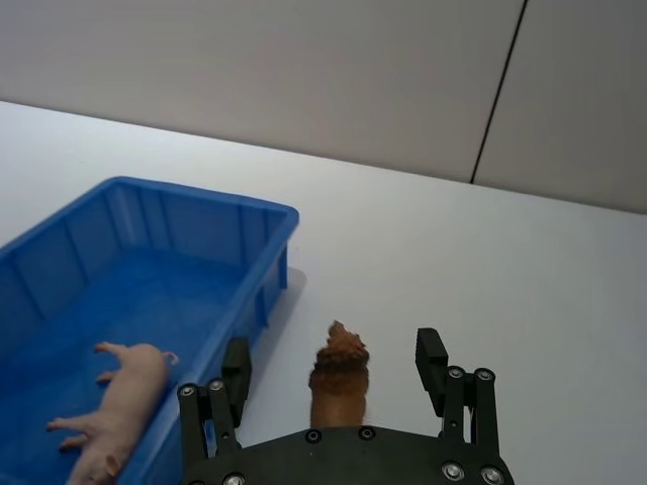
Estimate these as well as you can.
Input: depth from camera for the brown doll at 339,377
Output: 21 centimeters
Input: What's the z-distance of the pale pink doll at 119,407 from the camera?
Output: 23 centimeters
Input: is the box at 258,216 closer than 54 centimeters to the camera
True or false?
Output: True
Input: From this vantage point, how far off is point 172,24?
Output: 52 centimeters
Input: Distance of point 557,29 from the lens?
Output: 41 centimeters
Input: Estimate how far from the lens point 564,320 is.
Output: 34 centimeters
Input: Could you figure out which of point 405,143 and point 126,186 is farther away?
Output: Point 405,143
